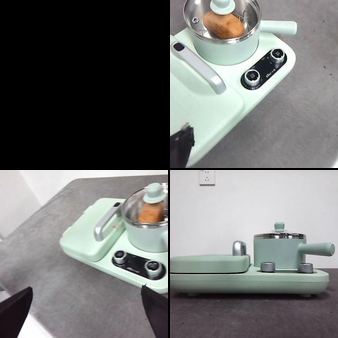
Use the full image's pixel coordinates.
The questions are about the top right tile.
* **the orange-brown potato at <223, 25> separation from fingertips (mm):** 360
